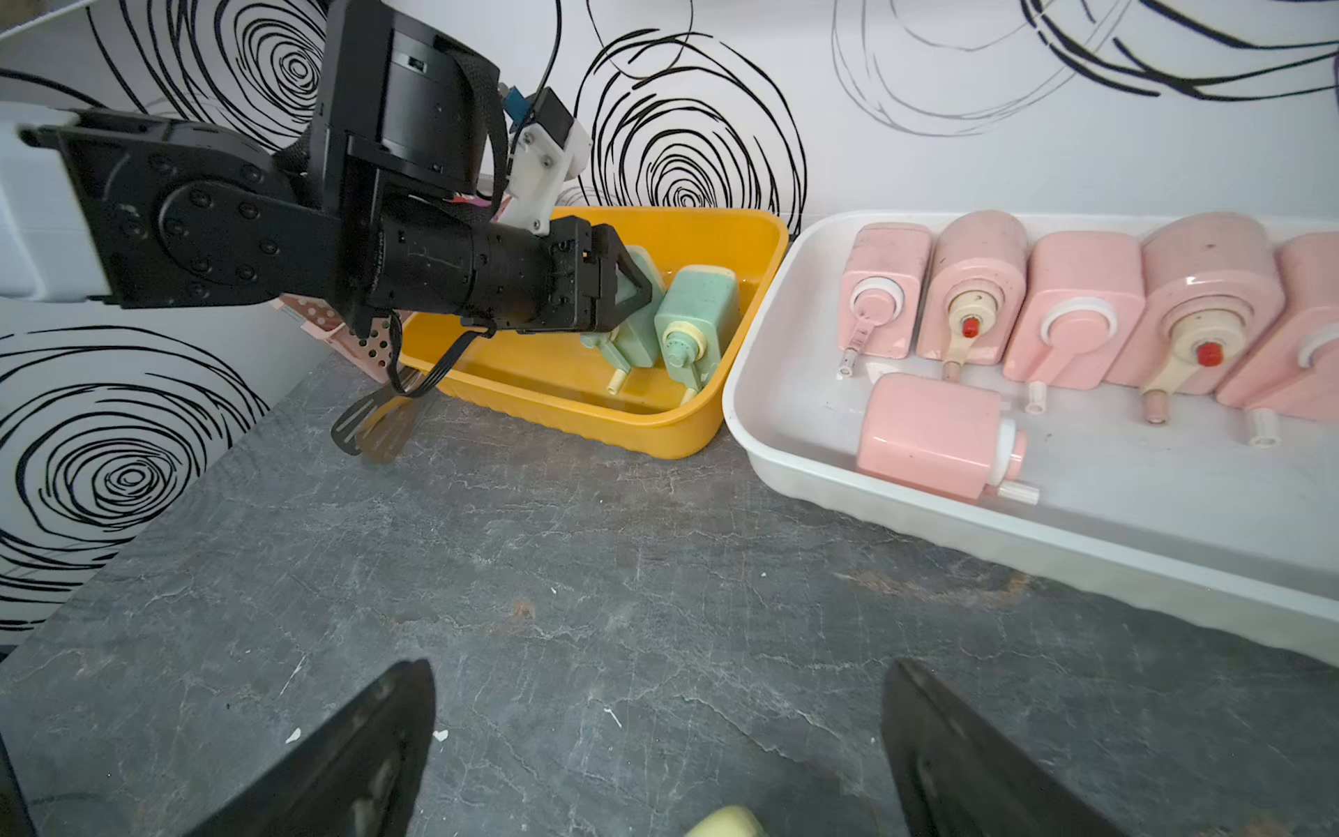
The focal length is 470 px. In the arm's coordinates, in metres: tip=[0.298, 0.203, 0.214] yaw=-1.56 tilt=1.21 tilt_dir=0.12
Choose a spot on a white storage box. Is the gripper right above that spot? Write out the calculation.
White storage box: at (1192, 524)
Spot straight below the gripper: (766, 798)
Error right in the image ≈ 0.253 m
Error up in the image ≈ 0.109 m
Image right, in the arm's axes = (cos(yaw), sin(yaw)) = (cos(-1.56), sin(-1.56)) = (0.011, -1.000)
Image up, in the arm's axes = (-sin(yaw), cos(yaw)) = (1.000, 0.011)
Move = error right * image right + error up * image up = 0.253 * (0.011, -1.000) + 0.109 * (1.000, 0.011) = (0.112, -0.252) m
Target = tip + move = (0.298, 0.203) + (0.112, -0.252) = (0.410, -0.049) m
Distance to move = sqrt(0.112^2 + (-0.252)^2) = 0.276 m
Lined up (within 0.02 m)? 0.276 >= 0.02, so no
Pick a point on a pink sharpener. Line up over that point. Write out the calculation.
Pink sharpener: at (1085, 268)
Spot straight below the gripper: (766, 798)
Error right in the image ≈ 0.239 m
Error up in the image ≈ 0.230 m
Image right, in the arm's axes = (cos(yaw), sin(yaw)) = (cos(-1.56), sin(-1.56)) = (0.011, -1.000)
Image up, in the arm's axes = (-sin(yaw), cos(yaw)) = (1.000, 0.011)
Move = error right * image right + error up * image up = 0.239 * (0.011, -1.000) + 0.230 * (1.000, 0.011) = (0.233, -0.236) m
Target = tip + move = (0.298, 0.203) + (0.233, -0.236) = (0.531, -0.033) m
Distance to move = sqrt(0.233^2 + (-0.236)^2) = 0.332 m
Lined up to begin with (within 0.02 m)? 0.332 >= 0.02, so no
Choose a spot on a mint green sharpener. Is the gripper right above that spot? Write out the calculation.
Mint green sharpener: at (699, 309)
Spot straight below the gripper: (766, 798)
Error right in the image ≈ 0.001 m
Error up in the image ≈ 0.272 m
Image right, in the arm's axes = (cos(yaw), sin(yaw)) = (cos(-1.56), sin(-1.56)) = (0.011, -1.000)
Image up, in the arm's axes = (-sin(yaw), cos(yaw)) = (1.000, 0.011)
Move = error right * image right + error up * image up = 0.001 * (0.011, -1.000) + 0.272 * (1.000, 0.011) = (0.272, 0.002) m
Target = tip + move = (0.298, 0.203) + (0.272, 0.002) = (0.570, 0.205) m
Distance to move = sqrt(0.272^2 + 0.002^2) = 0.272 m
Lined up (within 0.02 m)? 0.272 >= 0.02, so no
